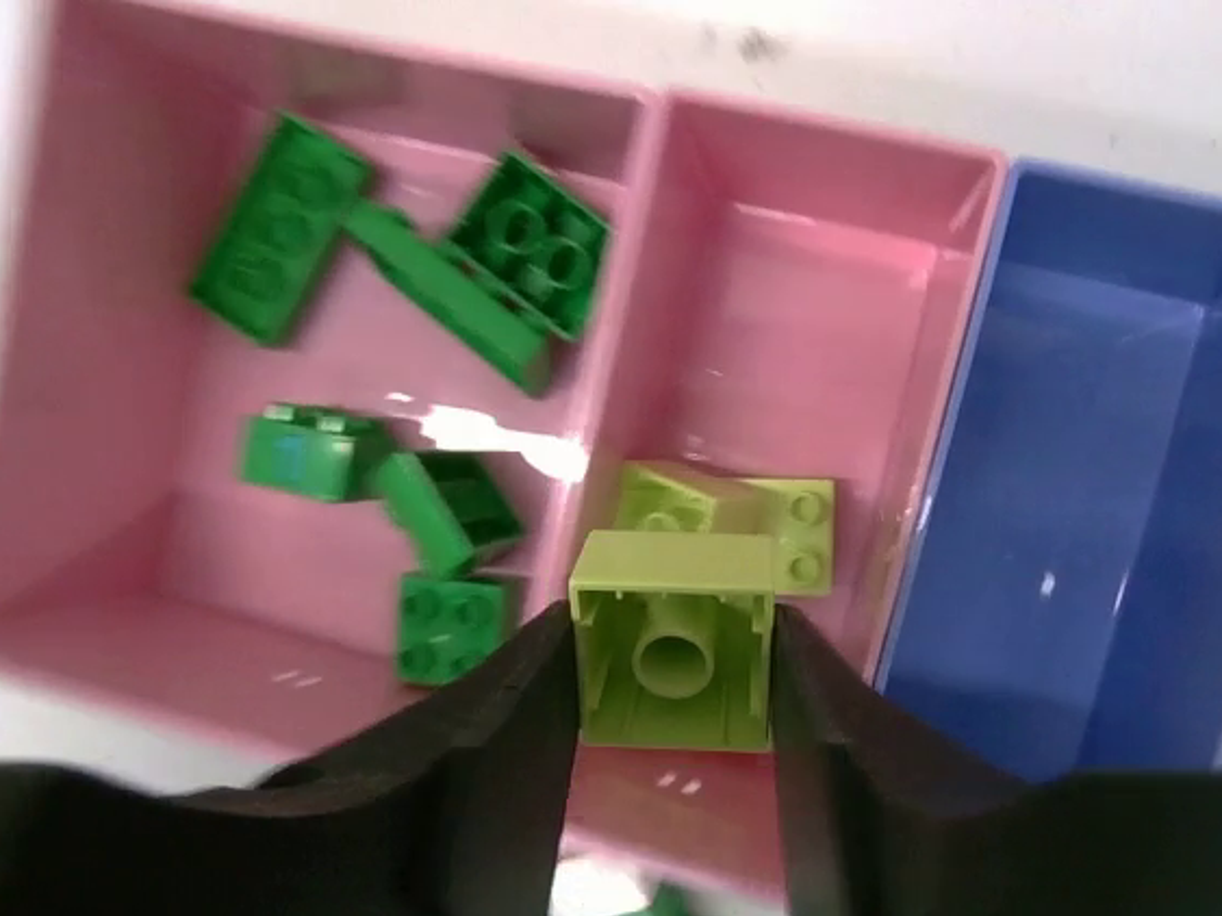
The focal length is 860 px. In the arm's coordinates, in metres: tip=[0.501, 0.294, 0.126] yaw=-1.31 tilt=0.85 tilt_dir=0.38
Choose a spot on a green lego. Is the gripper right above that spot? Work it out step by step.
Green lego: at (270, 250)
Where the gripper would land: (673, 624)
Gap right in the image ≈ -0.140 m
Gap up in the image ≈ 0.095 m
Image right, in the arm's axes = (cos(yaw), sin(yaw)) = (cos(-1.31), sin(-1.31)) = (0.258, -0.966)
Image up, in the arm's axes = (-sin(yaw), cos(yaw)) = (0.966, 0.258)
Move = gap right × image right + gap up × image up = -0.140 × (0.258, -0.966) + 0.095 × (0.966, 0.258) = (0.056, 0.160) m
Target = tip + move = (0.501, 0.294) + (0.056, 0.160) = (0.557, 0.454) m
Length of the move = √(0.056² + 0.160²) = 0.170 m
Lined up (within 0.02 m)? 0.170 ≥ 0.02, so no
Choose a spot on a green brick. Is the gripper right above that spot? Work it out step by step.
Green brick: at (304, 450)
Where the gripper would land: (673, 624)
Gap right in the image ≈ -0.116 m
Gap up in the image ≈ 0.034 m
Image right, in the arm's axes = (cos(yaw), sin(yaw)) = (cos(-1.31), sin(-1.31)) = (0.258, -0.966)
Image up, in the arm's axes = (-sin(yaw), cos(yaw)) = (0.966, 0.258)
Move = gap right × image right + gap up × image up = -0.116 × (0.258, -0.966) + 0.034 × (0.966, 0.258) = (0.003, 0.121) m
Target = tip + move = (0.501, 0.294) + (0.003, 0.121) = (0.504, 0.415) m
Length of the move = √(0.003² + 0.121²) = 0.121 m
Lined up (within 0.02 m)? 0.121 ≥ 0.02, so no
